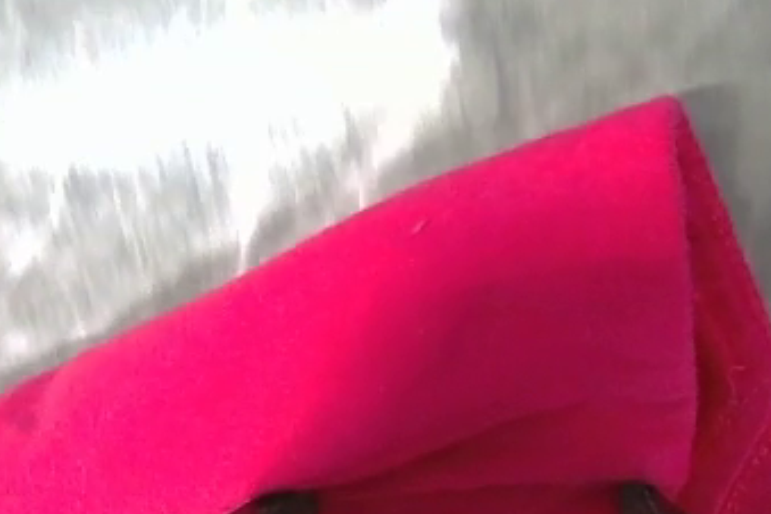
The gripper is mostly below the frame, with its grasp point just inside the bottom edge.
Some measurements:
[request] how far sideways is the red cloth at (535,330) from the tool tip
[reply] 1.1 centimetres right, approximately.
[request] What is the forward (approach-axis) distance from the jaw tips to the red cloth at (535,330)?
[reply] Estimated 1.3 centimetres.
